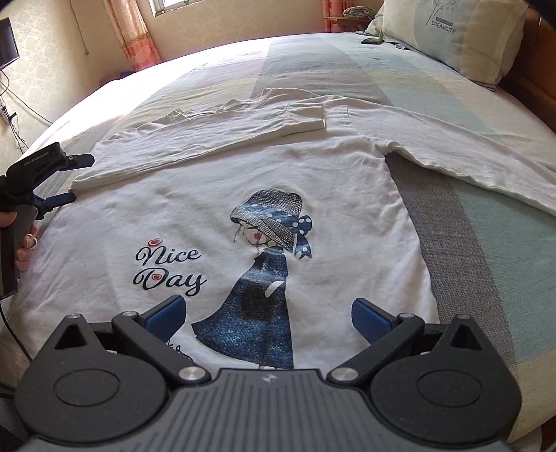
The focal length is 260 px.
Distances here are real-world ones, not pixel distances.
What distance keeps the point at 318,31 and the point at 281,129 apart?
91.34 inches

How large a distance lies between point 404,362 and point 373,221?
0.160 metres

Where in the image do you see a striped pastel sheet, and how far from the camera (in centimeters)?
(486,263), 15.5 centimeters

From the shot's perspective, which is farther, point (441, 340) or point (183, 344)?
point (183, 344)

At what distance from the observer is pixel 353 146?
0.262m

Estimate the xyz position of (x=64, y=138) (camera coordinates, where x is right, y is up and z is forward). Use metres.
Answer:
(-0.670, 0.328, 0.600)

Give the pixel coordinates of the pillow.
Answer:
(455, 31)

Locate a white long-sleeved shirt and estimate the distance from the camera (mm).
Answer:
[263,181], 251 mm

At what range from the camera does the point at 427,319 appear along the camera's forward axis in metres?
0.140

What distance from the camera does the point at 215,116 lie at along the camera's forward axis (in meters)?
0.375

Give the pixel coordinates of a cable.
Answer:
[14,336]

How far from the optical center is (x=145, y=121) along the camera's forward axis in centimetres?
45.1

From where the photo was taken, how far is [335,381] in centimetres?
5.5

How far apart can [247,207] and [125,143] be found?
1.089 feet

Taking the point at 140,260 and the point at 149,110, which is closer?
the point at 140,260

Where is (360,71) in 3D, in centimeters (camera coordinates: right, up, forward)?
(20.2, 37.1, 45.9)

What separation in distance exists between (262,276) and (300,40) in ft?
3.938

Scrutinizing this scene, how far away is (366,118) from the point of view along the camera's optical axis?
308mm

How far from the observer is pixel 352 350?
142 millimetres

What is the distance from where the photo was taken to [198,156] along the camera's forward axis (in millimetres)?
306

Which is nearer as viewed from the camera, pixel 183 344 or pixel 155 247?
pixel 183 344
